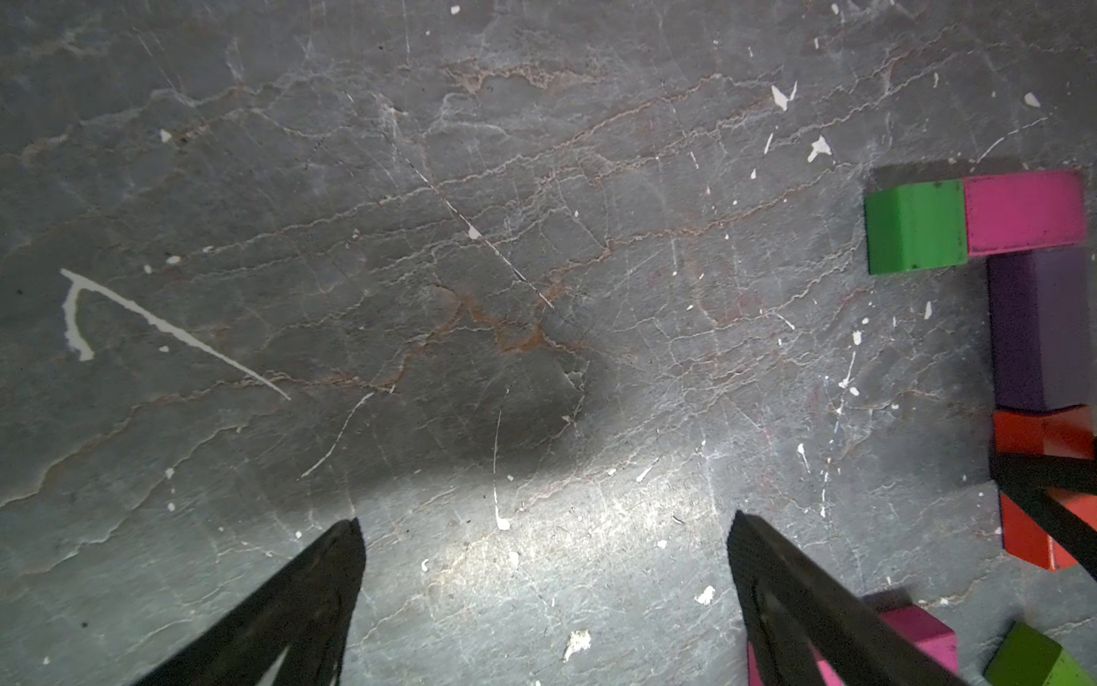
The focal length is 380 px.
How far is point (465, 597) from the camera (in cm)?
13.3
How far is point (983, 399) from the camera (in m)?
0.17
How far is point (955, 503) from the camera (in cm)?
16.7
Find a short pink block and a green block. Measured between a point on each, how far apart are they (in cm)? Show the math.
Short pink block: at (1000, 203), depth ≈ 14.9 cm
Green block: at (916, 222), depth ≈ 14.3 cm
Gap across the image ≈ 4.0 cm
Depth gap = 14.9 - 14.3 = 0.6 cm
Straight-line distance = sqrt(gap across the image^2 + depth gap^2) = sqrt(4.0^2 + 0.6^2) = 4.0 cm
